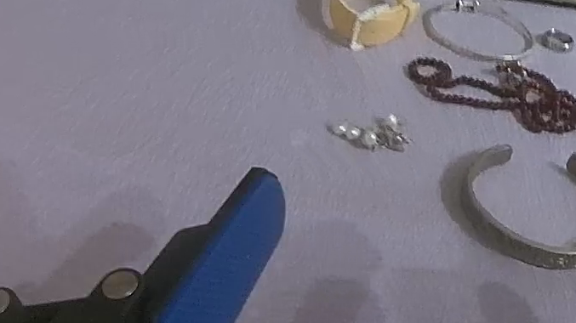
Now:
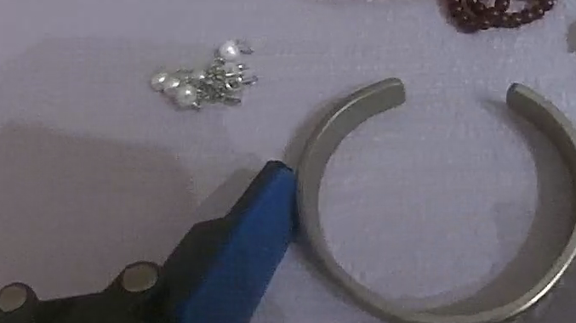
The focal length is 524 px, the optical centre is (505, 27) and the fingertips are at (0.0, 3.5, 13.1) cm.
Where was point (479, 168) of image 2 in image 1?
[556, 195]
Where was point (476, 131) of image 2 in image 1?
[551, 179]
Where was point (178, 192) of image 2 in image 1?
[374, 193]
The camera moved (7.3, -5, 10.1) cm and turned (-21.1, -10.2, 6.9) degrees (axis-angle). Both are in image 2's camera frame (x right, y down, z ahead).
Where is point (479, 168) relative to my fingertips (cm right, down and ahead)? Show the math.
Match in image 1: (556, 195)
Lens distortion: small
Corrected for the turn = (556, 195) rotated by (21.1, 10.2, -6.9) degrees = (657, -14)
Disparity in y = -14 − 168 = -182 px
Pixels from centre = -14 − 27 = -41 px
Depth = (focal length × move down − pixels from centre × move ahead) ÷ disparity = (524 × (-5) − (-41) × 10.1) ÷ (-182) = (-2620 − (-414.1)) ÷ (-182) = -2205.9 ÷ (-182) = 12.1 cm
Right of the camera = (x − centre x) × depth ÷ focal length = (479 − 505) × 12.1 ÷ 524 = -0.6 cm
Down from the camera = (y − centre y) × depth ÷ focal length = (168 − 27) × 12.1 ÷ 524 = 3.3 cm
Offset = (right, down, depth) − fingertips = (-0.6, 3.3, 12.1) − (0.0, 3.5, 13.1) = (-0.6, -0.2, -1.0) cm
Between the fingers? yes
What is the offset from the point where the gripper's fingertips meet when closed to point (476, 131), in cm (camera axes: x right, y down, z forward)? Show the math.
Match in image 1: (551, 179)
Lens distortion: small
Corrected for the turn = (551, 179) rotated by (21.1, 10.2, -6.9) degrees = (651, -29)
Disparity in x = 651 − 476 = 175 px
Pixels from centre = 651 − 505 = 146 px
Depth = (focal length × move right − pixels from centre × move ahead) ÷ disparity = (524 × 7.3 − 146 × 10.1) ÷ 175 = (3825.2 − 1474.6) ÷ 175 = 2350.6 ÷ 175 = 13.4 cm
Right of the camera = (x − centre x) × depth ÷ focal length = (476 − 505) × 13.4 ÷ 524 = -0.7 cm
Down from the camera = (y − centre y) × depth ÷ focal length = (131 − 27) × 13.4 ÷ 524 = 2.7 cm
Offset = (right, down, depth) − fingertips = (-0.7, 2.7, 13.4) − (0.0, 3.5, 13.1) = (-0.7, -0.8, 0.3) cm
Between the fingers? maybe
